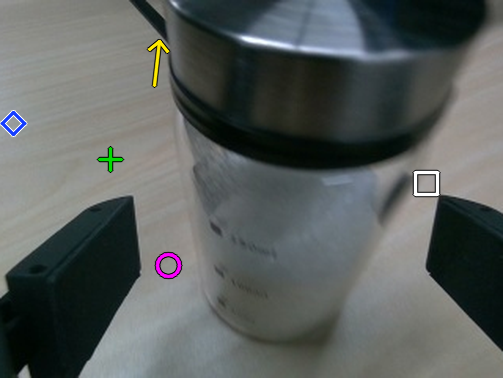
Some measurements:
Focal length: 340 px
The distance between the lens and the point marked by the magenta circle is 14 cm.
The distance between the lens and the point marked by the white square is 18 cm.
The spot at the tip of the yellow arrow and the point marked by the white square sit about 23 cm from each other.
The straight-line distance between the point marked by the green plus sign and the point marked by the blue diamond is 7 cm.
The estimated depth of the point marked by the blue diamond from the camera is 20 cm.
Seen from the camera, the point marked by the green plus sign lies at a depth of 18 cm.
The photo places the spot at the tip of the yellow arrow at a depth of 28 cm.
